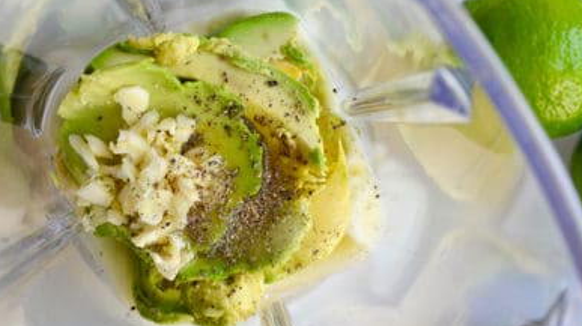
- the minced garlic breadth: 5 centimeters
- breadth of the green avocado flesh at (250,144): 9 centimeters
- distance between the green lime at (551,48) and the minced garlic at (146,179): 15 centimeters
